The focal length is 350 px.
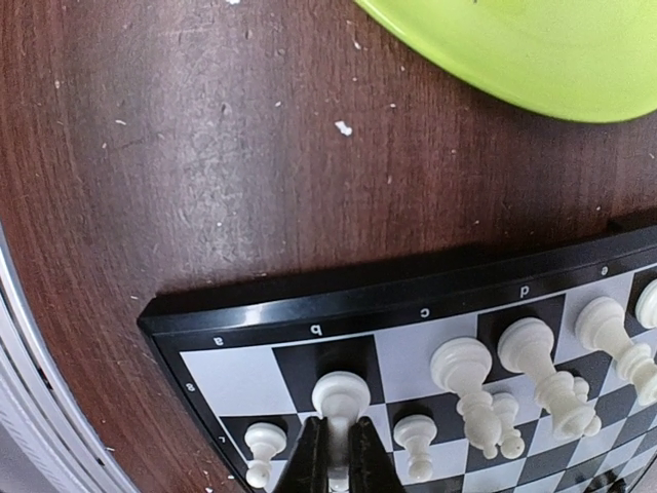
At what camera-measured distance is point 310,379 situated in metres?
0.11

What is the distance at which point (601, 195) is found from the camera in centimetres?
9.7

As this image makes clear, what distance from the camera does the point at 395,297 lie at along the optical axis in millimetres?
95

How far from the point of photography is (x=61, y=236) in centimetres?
10.8

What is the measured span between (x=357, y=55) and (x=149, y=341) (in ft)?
0.36

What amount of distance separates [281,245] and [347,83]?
5.2 centimetres

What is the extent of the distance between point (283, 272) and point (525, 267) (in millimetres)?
74

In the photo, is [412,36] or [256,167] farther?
[256,167]

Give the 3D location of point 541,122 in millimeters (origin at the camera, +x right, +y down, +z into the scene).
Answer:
(64, -37, 90)

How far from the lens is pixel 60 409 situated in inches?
6.07

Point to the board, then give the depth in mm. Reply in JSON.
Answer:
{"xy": [338, 303], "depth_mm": 96}

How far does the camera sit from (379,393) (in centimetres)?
10.9

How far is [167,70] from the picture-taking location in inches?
3.42

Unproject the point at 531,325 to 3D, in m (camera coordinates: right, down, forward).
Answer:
(0.060, 0.025, 0.093)

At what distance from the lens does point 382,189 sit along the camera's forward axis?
10.0 centimetres

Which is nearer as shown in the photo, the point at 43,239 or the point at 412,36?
the point at 412,36

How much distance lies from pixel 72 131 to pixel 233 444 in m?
0.14
